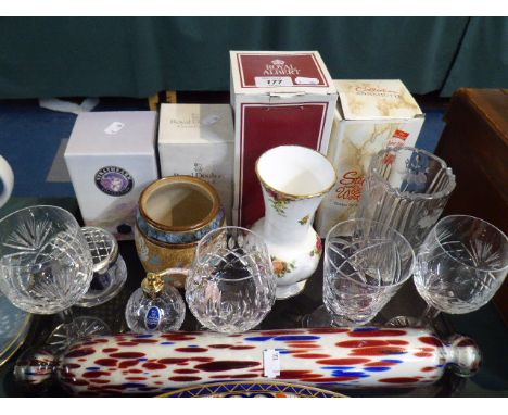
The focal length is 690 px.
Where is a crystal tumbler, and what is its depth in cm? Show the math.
Position in the image: (363, 269)
Opposite edges: (340, 325), (382, 224)
Size in pixels = √((382 - 340)² + (325 - 224)²) = 109 px
Real size ≈ 9.7 cm
Distance from the camera = focal length · real size / size in pixels = 690 · 9.7 / 109 = 61.4 cm
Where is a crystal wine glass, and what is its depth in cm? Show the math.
Position in the image: (230, 280)
Opposite edges: (227, 332), (235, 227)
Size in pixels = √((235 - 227)² + (332 - 227)²) = 105 px
Real size ≈ 8.9 cm
Distance from the camera = focal length · real size / size in pixels = 690 · 8.9 / 105 = 58.5 cm
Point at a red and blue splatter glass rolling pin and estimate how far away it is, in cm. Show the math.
Position in the image: (246, 360)
Opposite edges: (15, 369), (478, 353)
Size in pixels = √((478 - 15)² + (369 - 353)²) = 463 px
Real size ≈ 37.2 cm
Distance from the camera = focal length · real size / size in pixels = 690 · 37.2 / 463 = 55.4 cm
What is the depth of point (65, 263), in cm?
57.2
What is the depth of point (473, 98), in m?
0.689
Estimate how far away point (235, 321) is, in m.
0.577
